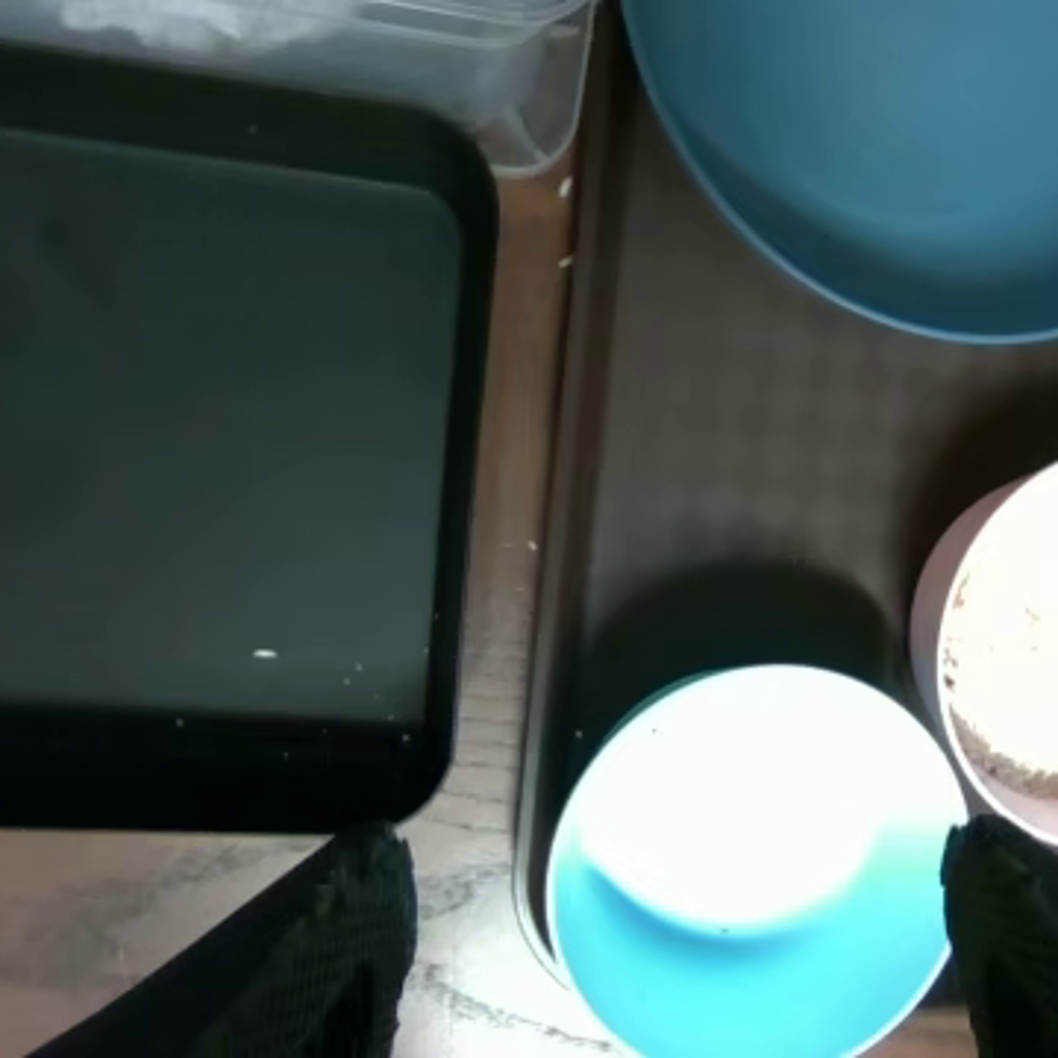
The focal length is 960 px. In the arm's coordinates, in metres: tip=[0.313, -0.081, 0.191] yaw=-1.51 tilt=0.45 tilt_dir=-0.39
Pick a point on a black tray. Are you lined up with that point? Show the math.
Black tray: pixel (107, 280)
Going straight down, the gripper lands at: (530, 608)
Error right in the image: about -0.116 m
Error up in the image: about 0.091 m
Image right, in the arm's axes = (cos(yaw), sin(yaw)) = (cos(-1.51), sin(-1.51)) = (0.061, -0.998)
Image up, in the arm's axes = (-sin(yaw), cos(yaw)) = (0.998, 0.061)
Move = error right * image right + error up * image up = -0.116 * (0.061, -0.998) + 0.091 * (0.998, 0.061) = (0.084, 0.121) m
New position = tip + move = (0.313, -0.081) + (0.084, 0.121) = (0.397, 0.040) m
Length of the move = sqrt(0.084^2 + 0.121^2) = 0.147 m
Lined up (within 0.02 m)? 0.147 >= 0.02, so no
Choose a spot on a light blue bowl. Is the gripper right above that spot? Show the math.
Light blue bowl: pixel (988, 160)
Going straight down, the gripper lands at: (530, 608)
Error right in the image: about 0.143 m
Error up in the image: about 0.143 m
Image right, in the arm's axes = (cos(yaw), sin(yaw)) = (cos(-1.51), sin(-1.51)) = (0.061, -0.998)
Image up, in the arm's axes = (-sin(yaw), cos(yaw)) = (0.998, 0.061)
Move = error right * image right + error up * image up = 0.143 * (0.061, -0.998) + 0.143 * (0.998, 0.061) = (0.151, -0.134) m
New position = tip + move = (0.313, -0.081) + (0.151, -0.134) = (0.464, -0.215) m
Length of the move = sqrt(0.151^2 + (-0.134)^2) = 0.202 m
Lined up (within 0.02 m)? 0.202 >= 0.02, so no
